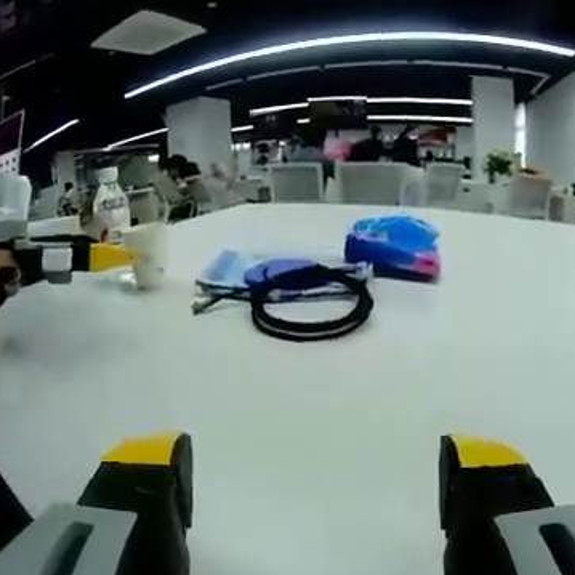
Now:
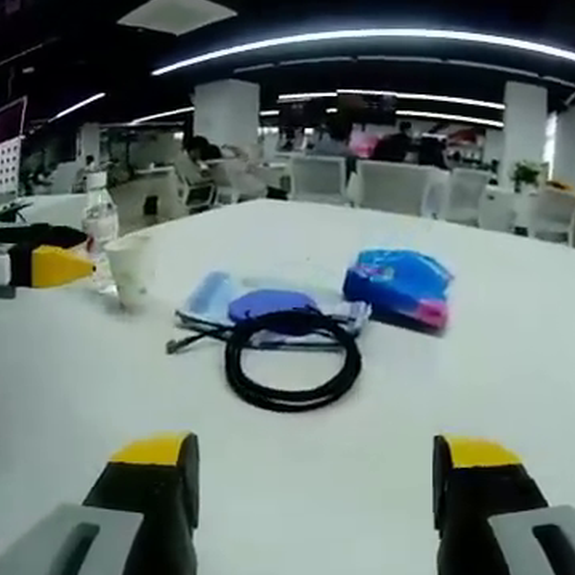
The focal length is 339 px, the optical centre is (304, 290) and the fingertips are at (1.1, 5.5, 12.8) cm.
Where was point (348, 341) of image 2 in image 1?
[358, 287]
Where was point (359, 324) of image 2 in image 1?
[365, 274]
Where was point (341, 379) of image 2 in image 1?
[357, 313]
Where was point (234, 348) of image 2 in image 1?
[257, 299]
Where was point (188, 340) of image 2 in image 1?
[211, 301]
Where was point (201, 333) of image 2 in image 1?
[219, 297]
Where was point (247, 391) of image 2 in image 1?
[273, 329]
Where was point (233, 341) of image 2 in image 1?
[254, 297]
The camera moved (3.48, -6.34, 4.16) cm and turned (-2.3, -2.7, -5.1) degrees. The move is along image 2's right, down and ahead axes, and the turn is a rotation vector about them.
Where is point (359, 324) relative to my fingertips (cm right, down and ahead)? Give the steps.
Same point in image 1: (365, 274)
Lens distortion: small
Without the rotation = (365, 274) rotated by (2.3, 2.7, 5.1) degrees = (384, 266)
Shift in y = 266 - 324 = -58 px
Pixels from centre = 266 - 290 = -24 px
Depth = (focal length · move down - pixels from centre · move ahead) / shift = (339 · (-6.34) - (-24) · 4.16) / (-58) = (-2149.26 - (-99.84)) / (-58) = -2049.42 / (-58) = 35.3 cm
Right of the camera = (x - centre x) · depth / focal length = (359 - 304) · 35.3 / 339 = 5.7 cm
Down from the camera = (y - centre y) · depth / focal length = (324 - 290) · 35.3 / 339 = 3.5 cm
Offset = (right, down, depth) - fingertips = (5.7, 3.5, 35.3) - (1.1, 5.5, 12.8) = (4.6, -2.0, 22.5) cm
Between the fingers? no
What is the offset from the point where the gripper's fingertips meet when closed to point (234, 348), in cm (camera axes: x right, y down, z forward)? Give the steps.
Same point in image 1: (257, 299)
Lens distortion: small
Without the rotation = (257, 299) rotated by (2.3, 2.7, 5.1) degrees = (273, 282)
Shift in y = 282 - 348 = -66 px
Pixels from centre = 282 - 290 = -8 px
Depth = (focal length · move down - pixels from centre · move ahead) / shift = (339 · (-6.34) - (-8) · 4.16) / (-66) = (-2149.26 - (-33.28)) / (-66) = -2115.98 / (-66) = 32.1 cm
Right of the camera ≈ -6.8 cm
Down from the camera ≈ 5.7 cm
Offset = (right, down, depth) - fingertips = (-6.8, 5.7, 32.1) - (1.1, 5.5, 12.8) = (-7.9, 0.2, 19.3) cm
Between the fingers? no
